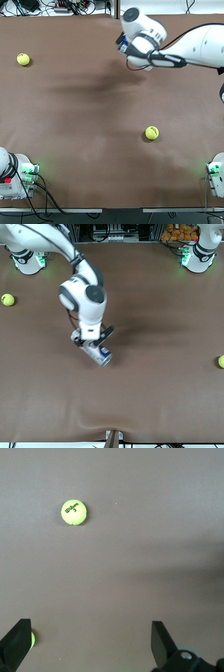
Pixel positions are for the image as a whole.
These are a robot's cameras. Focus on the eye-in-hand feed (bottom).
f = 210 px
In order to align with the ball at (74, 511), should the arm translate left or right?
Answer: left
Determine the axial distance between the fingertips and the ball at (74, 511).
Answer: 38.6 centimeters
Camera frame question: should the TCP go up or down to point at the ball at (74, 511)?
Answer: up
